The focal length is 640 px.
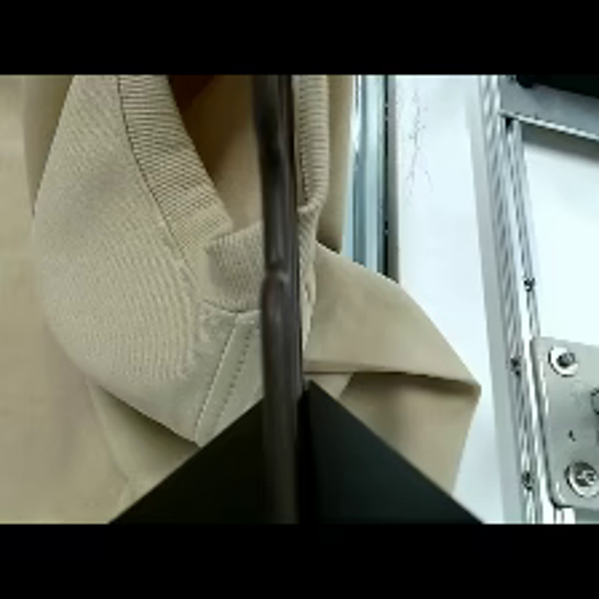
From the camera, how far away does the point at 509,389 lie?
0.377 meters

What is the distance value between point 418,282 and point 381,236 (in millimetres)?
37

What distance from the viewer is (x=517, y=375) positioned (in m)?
0.377

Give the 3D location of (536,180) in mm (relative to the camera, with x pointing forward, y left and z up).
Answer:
(455, -182, 91)

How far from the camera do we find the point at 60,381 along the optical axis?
30.7 cm

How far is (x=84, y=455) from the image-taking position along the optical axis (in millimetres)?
294

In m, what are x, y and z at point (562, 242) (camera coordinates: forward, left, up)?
(0.437, -0.193, 0.046)

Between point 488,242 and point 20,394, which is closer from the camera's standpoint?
point 20,394

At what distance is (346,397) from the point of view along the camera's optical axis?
1.134ft

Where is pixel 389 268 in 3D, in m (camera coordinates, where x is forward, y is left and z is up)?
(0.392, -0.066, 0.025)

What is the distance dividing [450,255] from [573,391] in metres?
0.109

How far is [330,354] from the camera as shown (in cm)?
33.5

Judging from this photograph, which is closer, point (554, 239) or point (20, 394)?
point (20, 394)

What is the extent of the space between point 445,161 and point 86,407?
28.8cm

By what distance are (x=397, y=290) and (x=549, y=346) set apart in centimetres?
9.8

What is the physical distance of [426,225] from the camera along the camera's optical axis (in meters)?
0.414

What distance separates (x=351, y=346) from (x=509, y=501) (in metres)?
0.121

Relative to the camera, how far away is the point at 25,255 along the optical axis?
331mm

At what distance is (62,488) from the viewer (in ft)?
0.942

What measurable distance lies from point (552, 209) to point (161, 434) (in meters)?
0.319
